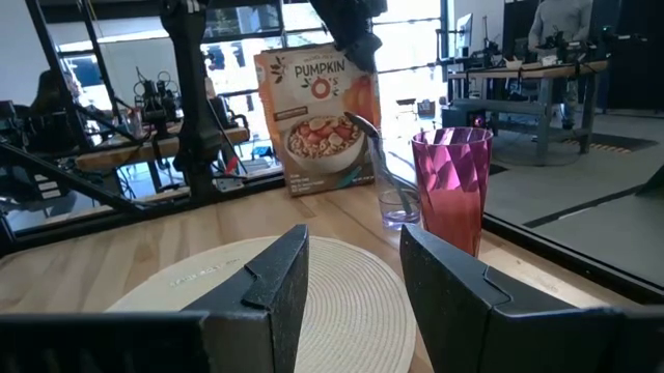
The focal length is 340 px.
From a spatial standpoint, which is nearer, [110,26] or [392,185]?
[392,185]

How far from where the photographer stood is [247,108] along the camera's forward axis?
4359 mm

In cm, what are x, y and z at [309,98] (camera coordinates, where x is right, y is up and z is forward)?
(-4.1, 16.7, 65.6)

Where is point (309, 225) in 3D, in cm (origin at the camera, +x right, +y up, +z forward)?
(-3.6, -6.8, 57.5)

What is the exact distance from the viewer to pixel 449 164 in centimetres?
36.3

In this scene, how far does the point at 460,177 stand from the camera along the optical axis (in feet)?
1.200

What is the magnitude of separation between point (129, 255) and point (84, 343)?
0.614 m

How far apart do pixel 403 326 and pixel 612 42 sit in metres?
3.980

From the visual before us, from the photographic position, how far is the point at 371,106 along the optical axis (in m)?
0.712

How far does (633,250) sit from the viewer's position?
5.688 ft

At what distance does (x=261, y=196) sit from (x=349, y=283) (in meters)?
0.391

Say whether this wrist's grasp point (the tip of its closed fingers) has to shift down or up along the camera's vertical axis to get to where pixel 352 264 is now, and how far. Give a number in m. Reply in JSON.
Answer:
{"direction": "down", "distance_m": 0.085}

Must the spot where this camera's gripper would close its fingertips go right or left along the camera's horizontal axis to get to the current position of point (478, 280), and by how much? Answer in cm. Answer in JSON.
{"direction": "right", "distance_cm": 2.1}

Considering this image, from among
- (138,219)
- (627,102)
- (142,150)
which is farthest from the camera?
(627,102)

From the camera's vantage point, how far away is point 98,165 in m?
1.727

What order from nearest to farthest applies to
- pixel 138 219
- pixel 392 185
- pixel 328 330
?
pixel 328 330 → pixel 392 185 → pixel 138 219

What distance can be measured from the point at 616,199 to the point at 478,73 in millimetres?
1597

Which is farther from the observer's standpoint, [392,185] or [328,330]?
[392,185]

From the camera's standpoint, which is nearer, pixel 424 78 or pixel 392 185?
pixel 392 185

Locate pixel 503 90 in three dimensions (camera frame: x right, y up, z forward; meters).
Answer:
(1.852, 1.014, 3.597)

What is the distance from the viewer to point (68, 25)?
3712 millimetres

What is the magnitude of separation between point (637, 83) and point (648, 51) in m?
0.324

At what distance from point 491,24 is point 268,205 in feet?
15.949

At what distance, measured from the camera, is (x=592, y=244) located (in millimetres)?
1830

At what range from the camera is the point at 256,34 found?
14.232 feet

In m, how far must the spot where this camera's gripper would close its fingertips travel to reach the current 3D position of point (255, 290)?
0.051

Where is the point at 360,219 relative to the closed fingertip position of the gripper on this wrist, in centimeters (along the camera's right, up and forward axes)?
(4.0, -3.9, 46.2)
